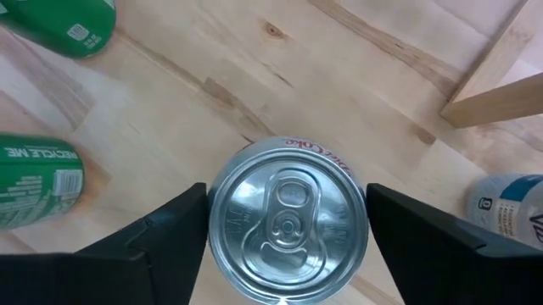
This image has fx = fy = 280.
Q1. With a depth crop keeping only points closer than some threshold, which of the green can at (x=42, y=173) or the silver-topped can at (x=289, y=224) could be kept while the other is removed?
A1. the silver-topped can

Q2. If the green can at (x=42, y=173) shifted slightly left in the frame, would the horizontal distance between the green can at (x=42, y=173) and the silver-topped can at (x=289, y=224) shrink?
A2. no

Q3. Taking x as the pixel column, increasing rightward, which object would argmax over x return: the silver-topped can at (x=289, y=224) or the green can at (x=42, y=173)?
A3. the silver-topped can

